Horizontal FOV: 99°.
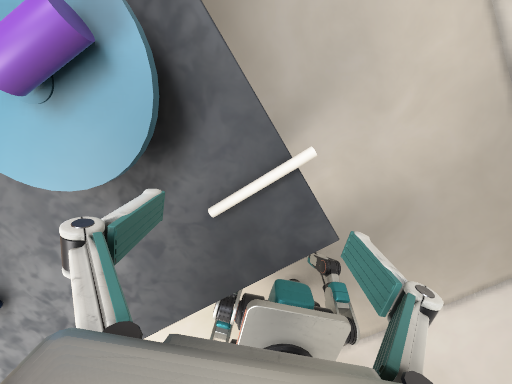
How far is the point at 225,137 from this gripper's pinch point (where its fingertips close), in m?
0.132

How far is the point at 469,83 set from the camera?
0.907m

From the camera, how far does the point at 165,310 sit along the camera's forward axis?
34.7 cm

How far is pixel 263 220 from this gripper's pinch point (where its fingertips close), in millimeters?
124

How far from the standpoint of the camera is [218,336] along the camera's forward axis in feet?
2.718

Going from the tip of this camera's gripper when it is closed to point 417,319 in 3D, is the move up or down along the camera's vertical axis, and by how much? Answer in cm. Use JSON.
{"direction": "down", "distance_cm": 2.9}

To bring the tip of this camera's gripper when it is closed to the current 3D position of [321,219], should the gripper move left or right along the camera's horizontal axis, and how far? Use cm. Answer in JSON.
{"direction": "right", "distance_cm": 8.7}

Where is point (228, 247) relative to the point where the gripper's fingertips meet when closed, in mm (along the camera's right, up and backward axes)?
(-40, -53, -137)

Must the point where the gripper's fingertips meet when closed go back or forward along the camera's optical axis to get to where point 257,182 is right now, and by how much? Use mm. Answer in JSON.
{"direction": "forward", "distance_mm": 94}

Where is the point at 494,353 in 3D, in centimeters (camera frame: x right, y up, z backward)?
(111.2, -75.3, -101.5)

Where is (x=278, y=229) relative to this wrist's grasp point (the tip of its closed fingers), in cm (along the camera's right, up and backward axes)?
(3.0, -2.6, -12.7)

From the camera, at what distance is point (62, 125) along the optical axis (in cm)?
20.0

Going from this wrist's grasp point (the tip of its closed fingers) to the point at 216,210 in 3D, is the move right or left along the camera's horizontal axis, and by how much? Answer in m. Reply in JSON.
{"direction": "left", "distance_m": 0.051}

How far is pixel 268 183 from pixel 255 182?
0.62 inches

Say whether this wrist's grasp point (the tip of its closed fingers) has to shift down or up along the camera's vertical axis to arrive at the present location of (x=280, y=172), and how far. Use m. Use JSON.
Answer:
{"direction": "up", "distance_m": 0.049}

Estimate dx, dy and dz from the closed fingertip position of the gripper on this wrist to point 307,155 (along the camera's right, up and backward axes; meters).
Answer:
(0.059, 0.068, -0.081)

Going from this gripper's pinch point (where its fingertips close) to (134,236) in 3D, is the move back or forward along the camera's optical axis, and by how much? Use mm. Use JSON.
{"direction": "back", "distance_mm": 42}

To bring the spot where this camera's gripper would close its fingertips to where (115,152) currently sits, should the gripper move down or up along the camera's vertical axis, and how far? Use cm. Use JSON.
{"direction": "up", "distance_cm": 6.4}

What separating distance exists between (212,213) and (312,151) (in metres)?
0.143
